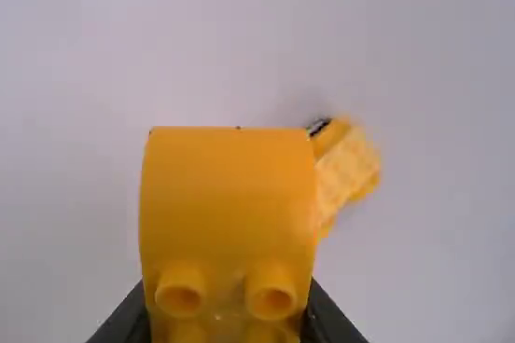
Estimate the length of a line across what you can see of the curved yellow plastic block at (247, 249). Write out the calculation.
Real size ≈ 3.3 cm
Edges: (140, 248), (314, 251)
Size in pixels = √((314 - 140)² + (251 - 248)²) = 174 px
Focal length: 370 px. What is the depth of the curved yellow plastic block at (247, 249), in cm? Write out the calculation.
Distance from the camera = focal length × real size / size in pixels = 370 × 3.3 / 174 = 7.0 cm
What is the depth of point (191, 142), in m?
0.073
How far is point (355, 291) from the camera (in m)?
0.281
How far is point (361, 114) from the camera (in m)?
0.291
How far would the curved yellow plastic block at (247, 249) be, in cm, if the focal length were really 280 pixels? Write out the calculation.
Distance from the camera = focal length × real size / size in pixels = 280 × 3.3 / 174 = 5.3 cm
